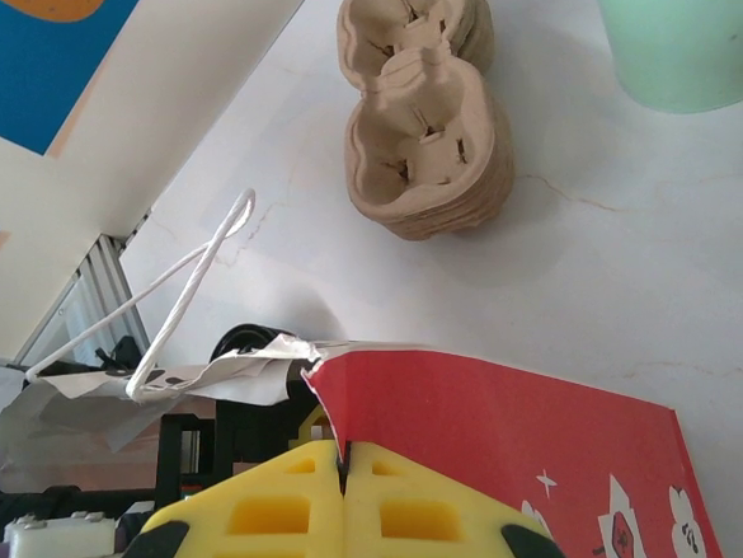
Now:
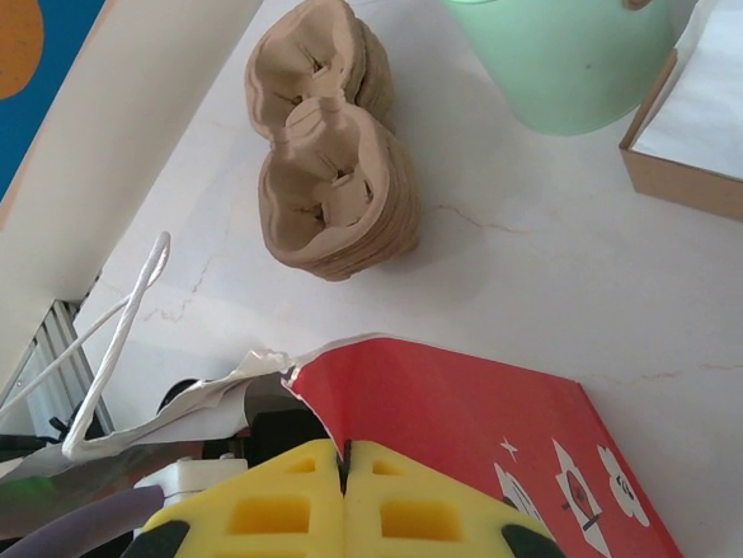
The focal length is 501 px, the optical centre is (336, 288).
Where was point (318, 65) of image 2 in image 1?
[414, 14]
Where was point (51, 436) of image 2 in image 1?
[94, 365]
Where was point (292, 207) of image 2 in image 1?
[378, 160]
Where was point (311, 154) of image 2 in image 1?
[404, 107]
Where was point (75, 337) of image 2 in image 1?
[121, 274]
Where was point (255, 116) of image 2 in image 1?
[347, 61]
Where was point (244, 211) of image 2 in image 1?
[310, 162]
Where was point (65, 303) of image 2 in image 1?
[110, 238]
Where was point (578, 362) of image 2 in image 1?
[665, 348]
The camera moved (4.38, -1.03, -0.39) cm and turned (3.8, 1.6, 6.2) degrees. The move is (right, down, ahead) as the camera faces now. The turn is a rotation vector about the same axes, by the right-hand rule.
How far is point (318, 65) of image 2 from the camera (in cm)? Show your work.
Same point in image 1: (414, 14)
Lens distortion: small
With the camera's turn undone = (414, 14) rotated by (-3.8, -1.6, -6.2) degrees = (370, 51)
Shift in x = 370 - 318 = 52 px
Pixels from centre = 370 - 336 = 34 px
Depth = (focal length * move right - pixels from centre * move ahead) / shift = (501 * 4.38 - 34 * (-0.39)) / 52 = (2194.38 - (-13.26)) / 52 = 2207.64 / 52 = 42.5 cm
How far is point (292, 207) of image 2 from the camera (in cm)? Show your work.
Same point in image 1: (378, 160)
Lens distortion: small
With the camera's turn undone = (378, 160) rotated by (-3.8, -1.6, -6.2) degrees = (351, 192)
Shift in x = 351 - 292 = 59 px
Pixels from centre = 351 - 336 = 15 px
Depth = (focal length * move right - pixels from centre * move ahead) / shift = (501 * 4.38 - 15 * (-0.39)) / 59 = (2194.38 - (-5.85)) / 59 = 2200.23 / 59 = 37.3 cm
